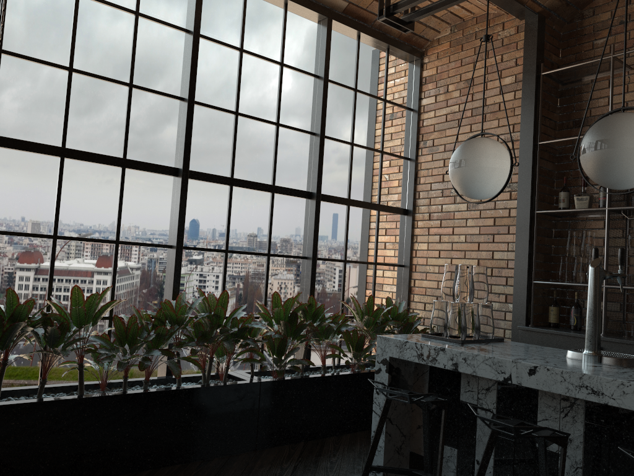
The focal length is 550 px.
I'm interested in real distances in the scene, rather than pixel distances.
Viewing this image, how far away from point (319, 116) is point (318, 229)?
98 cm

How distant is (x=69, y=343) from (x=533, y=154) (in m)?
3.70

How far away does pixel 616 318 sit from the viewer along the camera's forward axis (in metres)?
4.15

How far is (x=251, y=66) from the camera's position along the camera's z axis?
4365mm

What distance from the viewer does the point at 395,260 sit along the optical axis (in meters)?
5.40

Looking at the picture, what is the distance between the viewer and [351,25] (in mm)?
4936

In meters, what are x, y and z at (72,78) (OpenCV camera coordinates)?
(-1.57, -1.02, 3.52)

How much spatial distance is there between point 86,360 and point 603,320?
3.62 meters

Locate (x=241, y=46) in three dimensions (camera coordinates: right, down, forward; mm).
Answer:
(-593, -1494, 4295)

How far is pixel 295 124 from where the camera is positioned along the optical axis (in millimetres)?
4636

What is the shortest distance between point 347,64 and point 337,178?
3.49 feet

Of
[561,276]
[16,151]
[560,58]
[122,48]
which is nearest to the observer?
[16,151]

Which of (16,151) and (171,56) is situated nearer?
(16,151)

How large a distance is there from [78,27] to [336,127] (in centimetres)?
223

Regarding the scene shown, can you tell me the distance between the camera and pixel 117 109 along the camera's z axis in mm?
3696

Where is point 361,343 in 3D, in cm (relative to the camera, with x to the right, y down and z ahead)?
(35, 83, 436)

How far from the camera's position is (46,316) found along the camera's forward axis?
2.92 meters

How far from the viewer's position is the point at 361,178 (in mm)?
5110

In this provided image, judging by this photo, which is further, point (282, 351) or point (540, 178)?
point (540, 178)

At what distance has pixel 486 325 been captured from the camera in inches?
121

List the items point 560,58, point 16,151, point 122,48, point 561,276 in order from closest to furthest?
1. point 16,151
2. point 122,48
3. point 561,276
4. point 560,58

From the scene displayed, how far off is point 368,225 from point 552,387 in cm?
306
